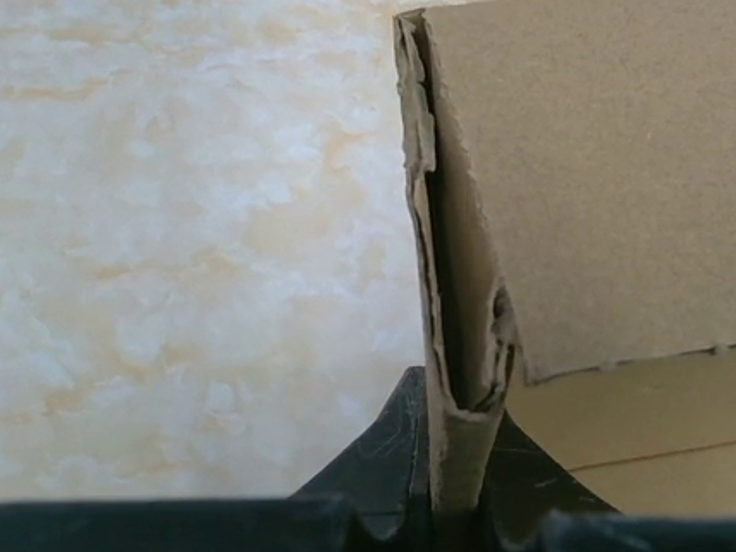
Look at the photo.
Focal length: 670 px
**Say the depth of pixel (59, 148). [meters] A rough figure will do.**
Approx. 0.41 meters.

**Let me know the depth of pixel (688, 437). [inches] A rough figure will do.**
Approx. 8 inches.

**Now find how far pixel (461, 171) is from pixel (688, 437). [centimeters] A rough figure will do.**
Approx. 17 centimeters.

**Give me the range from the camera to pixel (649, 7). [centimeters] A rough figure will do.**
Approx. 9 centimeters.

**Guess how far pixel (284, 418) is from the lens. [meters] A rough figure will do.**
Approx. 0.34 meters.

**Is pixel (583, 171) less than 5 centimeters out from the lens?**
No.

